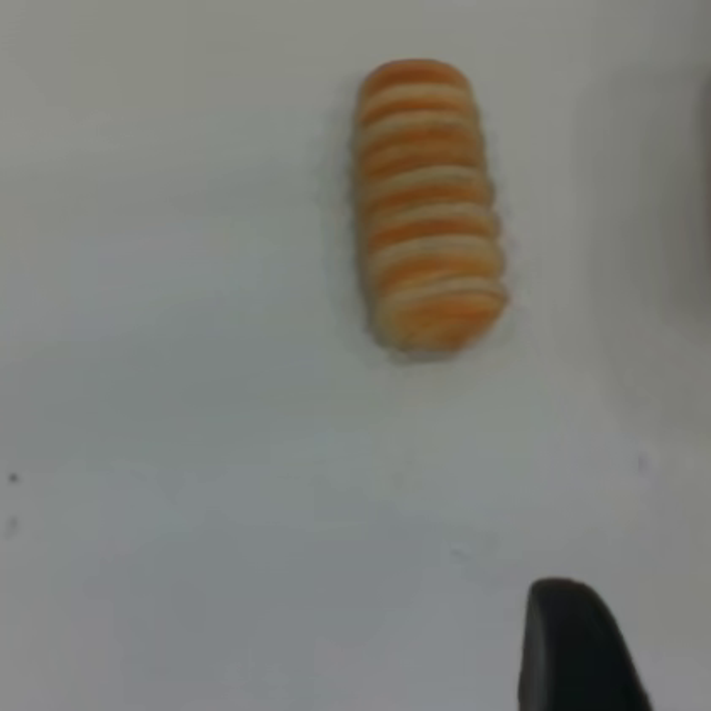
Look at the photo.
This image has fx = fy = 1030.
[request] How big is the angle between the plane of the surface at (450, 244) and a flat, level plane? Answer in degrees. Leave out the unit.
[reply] 3
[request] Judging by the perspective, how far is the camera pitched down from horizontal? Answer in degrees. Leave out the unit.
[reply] 65
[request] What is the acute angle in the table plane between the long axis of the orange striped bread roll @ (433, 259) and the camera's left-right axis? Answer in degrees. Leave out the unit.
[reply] 85
